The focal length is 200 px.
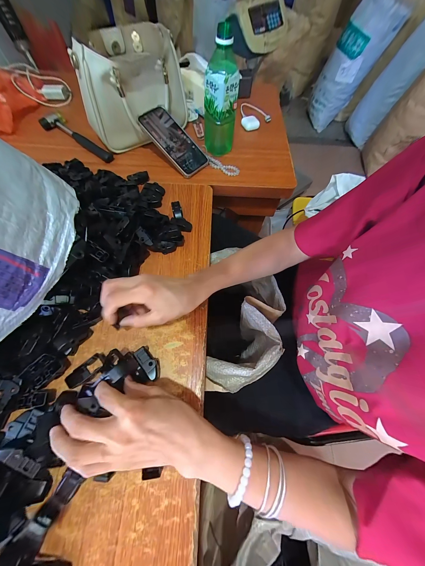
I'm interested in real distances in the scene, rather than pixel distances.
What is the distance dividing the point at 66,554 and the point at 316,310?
409mm

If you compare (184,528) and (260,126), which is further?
(260,126)

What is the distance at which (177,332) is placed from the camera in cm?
32.1

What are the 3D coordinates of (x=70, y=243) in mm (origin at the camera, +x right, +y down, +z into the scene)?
(-193, -54, 266)

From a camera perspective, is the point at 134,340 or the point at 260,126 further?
the point at 260,126

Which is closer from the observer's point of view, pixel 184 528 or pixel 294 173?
pixel 184 528

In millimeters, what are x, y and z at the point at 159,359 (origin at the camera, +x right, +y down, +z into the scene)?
(-81, 117, 301)

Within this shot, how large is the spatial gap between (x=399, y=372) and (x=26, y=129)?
0.89 meters

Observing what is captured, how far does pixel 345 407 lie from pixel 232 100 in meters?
0.56

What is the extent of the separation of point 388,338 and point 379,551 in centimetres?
18.9

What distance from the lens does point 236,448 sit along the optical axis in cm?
21.5

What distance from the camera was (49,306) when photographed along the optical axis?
0.956 ft

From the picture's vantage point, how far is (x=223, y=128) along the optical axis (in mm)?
442

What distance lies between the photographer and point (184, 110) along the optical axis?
51.5 centimetres

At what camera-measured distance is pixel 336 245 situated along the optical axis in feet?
0.88

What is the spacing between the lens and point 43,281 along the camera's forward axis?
0.24 m

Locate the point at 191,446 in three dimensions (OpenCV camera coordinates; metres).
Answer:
(-0.021, 0.165, 0.198)

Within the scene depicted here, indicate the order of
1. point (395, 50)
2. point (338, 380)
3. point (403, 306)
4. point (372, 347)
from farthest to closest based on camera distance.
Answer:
1. point (395, 50)
2. point (338, 380)
3. point (372, 347)
4. point (403, 306)

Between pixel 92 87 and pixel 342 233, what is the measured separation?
21.06 inches

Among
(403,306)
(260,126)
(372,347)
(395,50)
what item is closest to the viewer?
(403,306)

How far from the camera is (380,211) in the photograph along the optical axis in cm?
21.3

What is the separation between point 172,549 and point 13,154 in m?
0.50

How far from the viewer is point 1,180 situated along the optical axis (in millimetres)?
213
